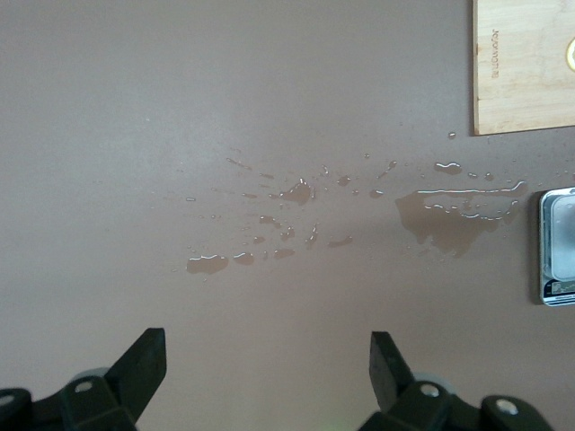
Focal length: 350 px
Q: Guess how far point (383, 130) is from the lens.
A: Roughly 0.564 m.
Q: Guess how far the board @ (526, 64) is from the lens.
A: Roughly 0.534 m.
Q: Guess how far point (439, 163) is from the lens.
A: Roughly 0.574 m.
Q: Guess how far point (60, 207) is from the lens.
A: Roughly 0.583 m.
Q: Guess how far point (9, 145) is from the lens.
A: Roughly 0.564 m.
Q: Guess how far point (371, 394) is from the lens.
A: Roughly 0.651 m.
